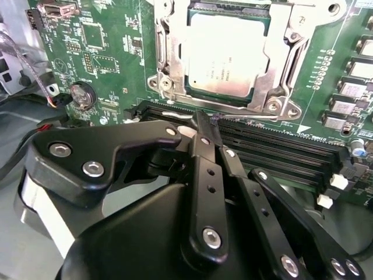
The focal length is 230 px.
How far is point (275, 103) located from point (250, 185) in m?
0.059

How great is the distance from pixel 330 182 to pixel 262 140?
0.157ft

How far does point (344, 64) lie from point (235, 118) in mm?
67

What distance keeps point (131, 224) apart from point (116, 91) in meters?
0.138

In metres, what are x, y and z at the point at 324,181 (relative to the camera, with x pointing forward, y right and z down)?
(0.148, 0.090, 0.027)

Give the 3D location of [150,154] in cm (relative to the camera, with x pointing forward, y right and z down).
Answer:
(10.7, -1.6, 0.7)

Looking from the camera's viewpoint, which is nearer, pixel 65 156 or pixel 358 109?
pixel 65 156

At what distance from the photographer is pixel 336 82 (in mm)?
122

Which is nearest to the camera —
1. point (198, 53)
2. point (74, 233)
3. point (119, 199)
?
point (74, 233)

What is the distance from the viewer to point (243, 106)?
0.473ft

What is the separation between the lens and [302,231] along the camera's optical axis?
0.299 ft

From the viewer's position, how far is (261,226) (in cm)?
7.5

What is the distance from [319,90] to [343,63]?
0.017 metres

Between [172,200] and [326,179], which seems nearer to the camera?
[172,200]

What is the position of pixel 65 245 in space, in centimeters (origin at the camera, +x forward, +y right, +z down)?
(6.1, -3.2, 2.9)

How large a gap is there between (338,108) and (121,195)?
6.00 inches

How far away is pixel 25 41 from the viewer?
203mm

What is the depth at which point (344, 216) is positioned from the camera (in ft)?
0.527

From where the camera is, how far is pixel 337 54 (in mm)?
114

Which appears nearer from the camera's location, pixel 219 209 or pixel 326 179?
pixel 219 209

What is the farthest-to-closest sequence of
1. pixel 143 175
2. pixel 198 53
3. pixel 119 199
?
pixel 119 199
pixel 198 53
pixel 143 175

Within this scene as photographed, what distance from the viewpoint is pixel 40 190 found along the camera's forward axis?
0.069m

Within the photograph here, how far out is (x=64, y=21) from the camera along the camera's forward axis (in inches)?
6.27
